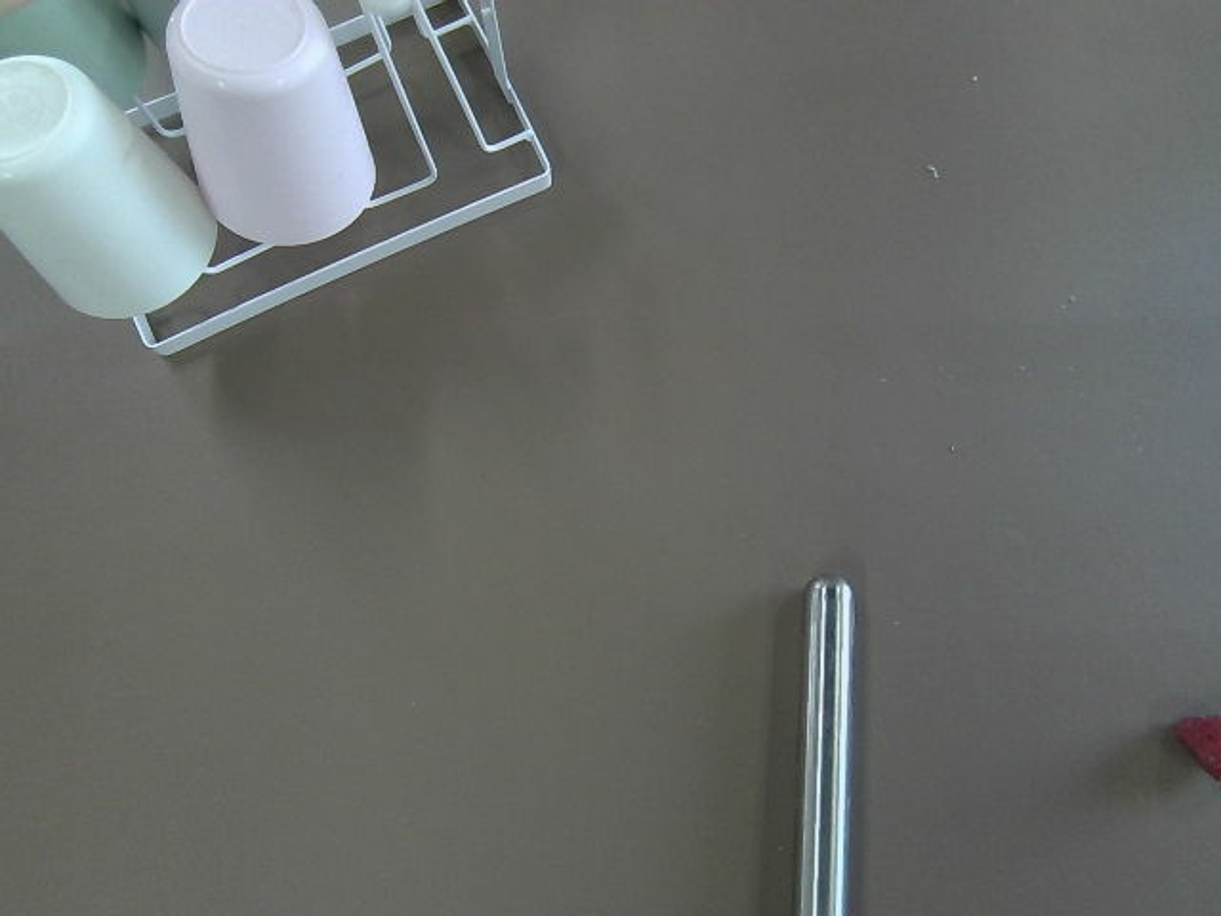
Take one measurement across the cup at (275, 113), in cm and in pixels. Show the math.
Actual span ≈ 6.5 cm
Endpoints: (187, 138), (350, 92)
Apparent span = sqrt((350 - 187)^2 + (138 - 92)^2) = 169 px
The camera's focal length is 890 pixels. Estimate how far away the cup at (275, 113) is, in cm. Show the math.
Distance = focal length * actual span / apparent span = 890 * 6.5 / 169 = 34.2 cm
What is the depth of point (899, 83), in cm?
49.5
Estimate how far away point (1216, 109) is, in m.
0.495
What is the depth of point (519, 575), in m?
0.442
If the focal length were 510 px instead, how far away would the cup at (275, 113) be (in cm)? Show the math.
Distance = focal length * actual span / apparent span = 510 * 6.5 / 169 = 19.6 cm
